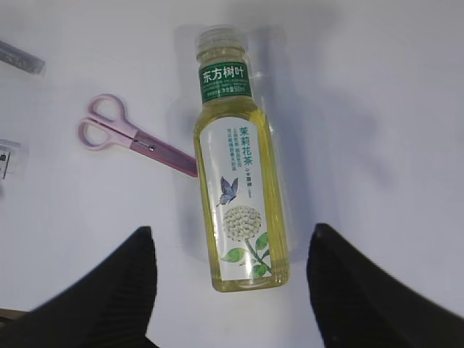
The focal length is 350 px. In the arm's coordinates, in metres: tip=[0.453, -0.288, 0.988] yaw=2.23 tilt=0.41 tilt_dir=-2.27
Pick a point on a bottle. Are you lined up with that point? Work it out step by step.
Bottle: pixel (235, 166)
Where the gripper would land: (244, 190)
Offset right in the image: about -0.006 m
Offset up in the image: about 0.017 m
Image right, in the arm's axes = (cos(yaw), sin(yaw)) = (cos(2.23), sin(2.23)) = (-0.612, 0.790)
Image up, in the arm's axes = (-sin(yaw), cos(yaw)) = (-0.790, -0.612)
Move = offset right * image right + offset up * image up = -0.006 * (-0.612, 0.790) + 0.017 * (-0.790, -0.612) = (-0.010, -0.015) m
Goal = tip + move = (0.453, -0.288) + (-0.010, -0.015) = (0.443, -0.303) m
Distance to move = sqrt((-0.010)^2 + (-0.015)^2) = 0.018 m
Lined up (within 0.02 m)? 0.018 < 0.02, so yes
